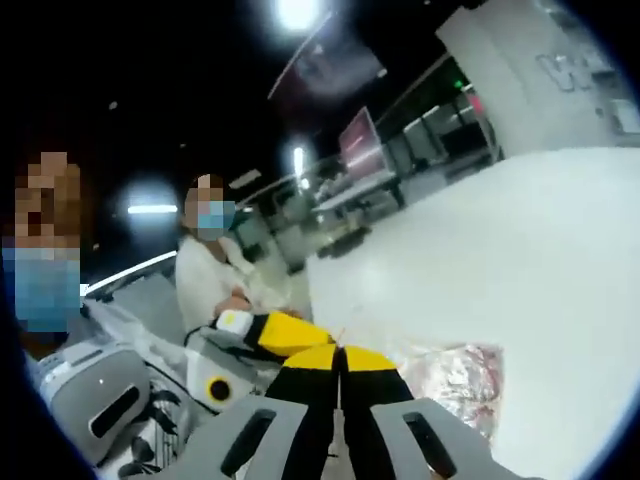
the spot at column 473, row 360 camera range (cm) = 11.9
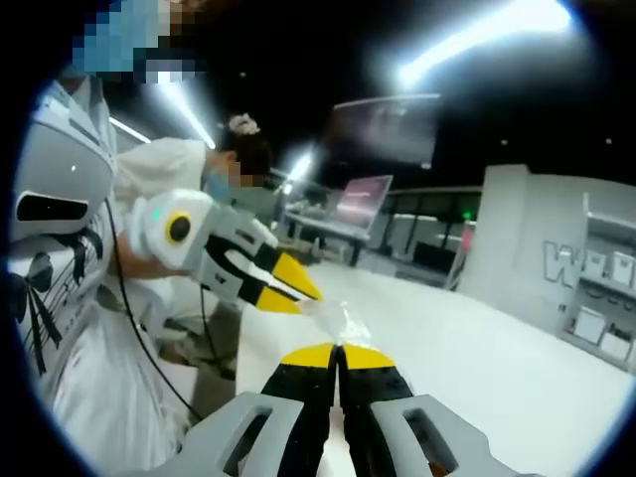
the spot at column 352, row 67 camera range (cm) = 166.3
